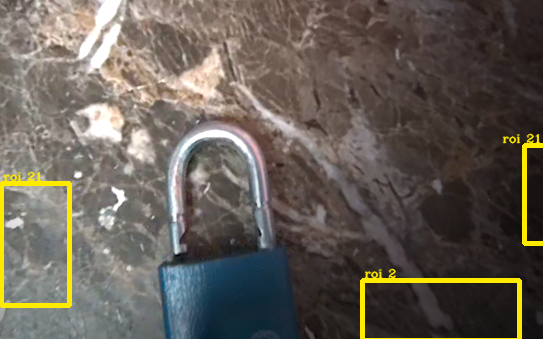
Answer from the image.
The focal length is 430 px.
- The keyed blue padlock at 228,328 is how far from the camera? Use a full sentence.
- From the lens, the keyed blue padlock at 228,328 is about 12.0 centimeters away.
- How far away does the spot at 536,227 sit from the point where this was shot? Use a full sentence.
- The distance between the lens and the spot at 536,227 is 14.1 centimeters.
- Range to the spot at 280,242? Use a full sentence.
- The distance between the lens and the spot at 280,242 is 13.6 centimeters.
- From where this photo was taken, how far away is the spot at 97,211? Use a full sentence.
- The camera is separated from the spot at 97,211 by 13.2 centimeters.
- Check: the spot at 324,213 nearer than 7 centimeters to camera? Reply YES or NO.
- NO.
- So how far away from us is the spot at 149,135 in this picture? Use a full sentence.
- The spot at 149,135 sits 13.5 centimeters from the camera.
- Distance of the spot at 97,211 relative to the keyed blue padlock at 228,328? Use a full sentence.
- A string stretched from the keyed blue padlock at 228,328 to the spot at 97,211 would measure 5.3 centimeters.
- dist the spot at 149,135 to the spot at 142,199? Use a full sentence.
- The distance of the spot at 149,135 from the spot at 142,199 is about 1.9 centimeters.
